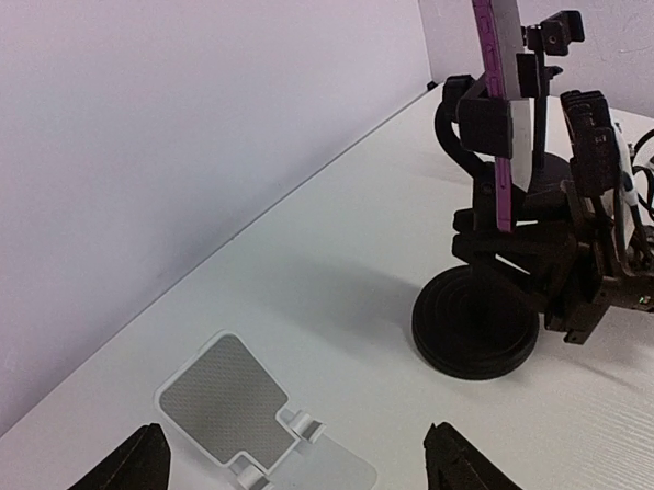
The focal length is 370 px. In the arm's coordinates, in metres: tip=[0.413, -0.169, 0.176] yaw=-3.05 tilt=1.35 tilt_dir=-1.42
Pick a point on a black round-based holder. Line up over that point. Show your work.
Black round-based holder: at (475, 325)
Spot straight below the gripper: below the image
Offset right in the image ≈ 0.110 m
Offset up in the image ≈ 0.147 m
Image right, in the arm's axes = (cos(yaw), sin(yaw)) = (cos(-3.05), sin(-3.05)) = (-0.996, -0.091)
Image up, in the arm's axes = (-sin(yaw), cos(yaw)) = (0.091, -0.996)
Move = offset right * image right + offset up * image up = 0.110 * (-0.996, -0.091) + 0.147 * (0.091, -0.996) = (-0.096, -0.156) m
Target = tip + move = (0.413, -0.169) + (-0.096, -0.156) = (0.317, -0.325) m
Distance to move = sqrt((-0.096)^2 + (-0.156)^2) = 0.183 m
Lined up already (within 0.02 m)? 0.183 >= 0.02, so no
